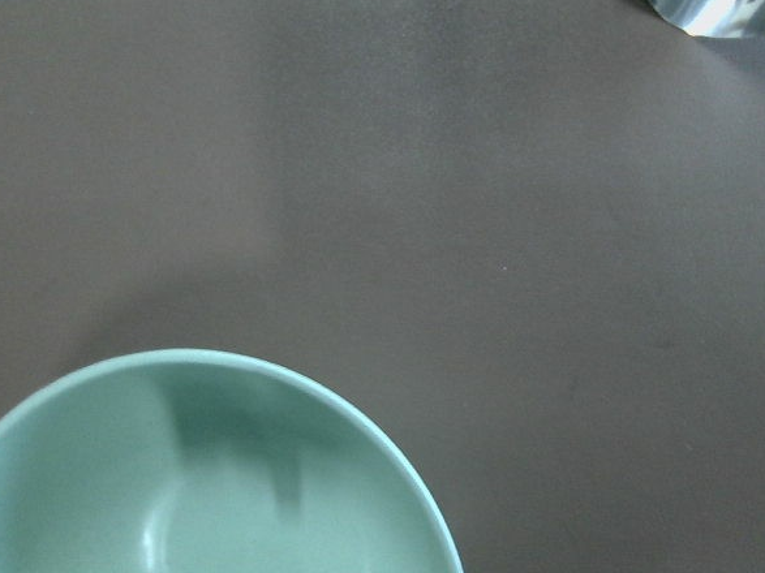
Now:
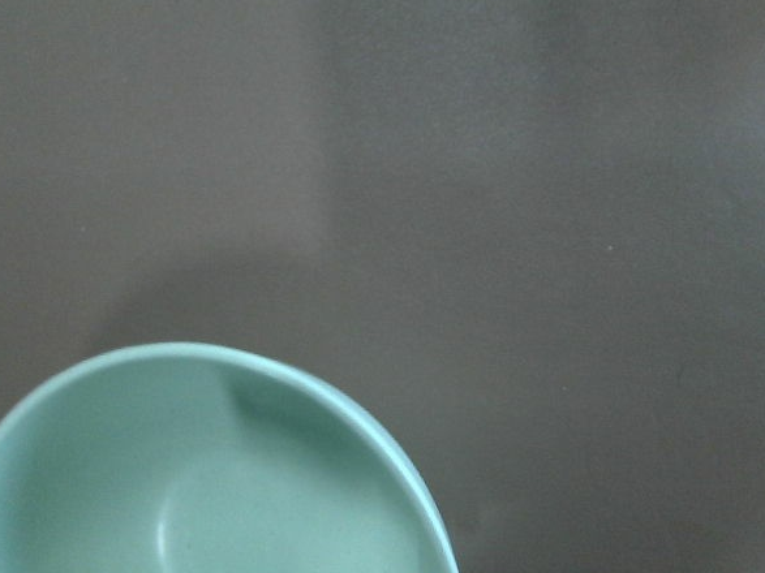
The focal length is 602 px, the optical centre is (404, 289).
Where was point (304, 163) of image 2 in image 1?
[213, 191]
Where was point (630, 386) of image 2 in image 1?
[527, 399]
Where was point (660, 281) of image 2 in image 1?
[551, 299]
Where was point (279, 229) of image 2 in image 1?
[190, 255]
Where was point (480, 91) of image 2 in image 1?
[380, 122]
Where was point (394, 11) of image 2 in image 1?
[298, 46]
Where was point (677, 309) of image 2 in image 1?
[568, 324]
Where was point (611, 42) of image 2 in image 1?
[501, 75]
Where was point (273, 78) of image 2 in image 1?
[182, 110]
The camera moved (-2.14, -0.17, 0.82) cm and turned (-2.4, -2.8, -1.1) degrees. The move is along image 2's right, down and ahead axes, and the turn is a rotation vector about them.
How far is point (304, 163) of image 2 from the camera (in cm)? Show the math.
In image 1: (213, 191)
Lens distortion: small
Corrected for the turn = (213, 191) rotated by (2.4, 2.8, 1.1) degrees = (246, 163)
Parallax in x = 246 - 304 = -58 px
Pixels from centre = 246 - 404 = -158 px
Depth = (focal length * move right - pixels from centre * move ahead) / parallax = (602 * (-2.14) - (-158) * 0.82) / (-58) = (-1288.28 - (-129.56)) / (-58) = -1158.72 / (-58) = 20.0 cm
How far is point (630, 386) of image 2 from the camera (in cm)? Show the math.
In image 1: (527, 399)
Lens distortion: small
Corrected for the turn = (527, 399) rotated by (2.4, 2.8, 1.1) degrees = (555, 377)
Parallax in x = 555 - 630 = -75 px
Pixels from centre = 555 - 404 = 151 px
Depth = (focal length * move right - pixels from centre * move ahead) / parallax = (602 * (-2.14) - 151 * 0.82) / (-75) = (-1288.28 - 123.82) / (-75) = -1412.1 / (-75) = 18.8 cm
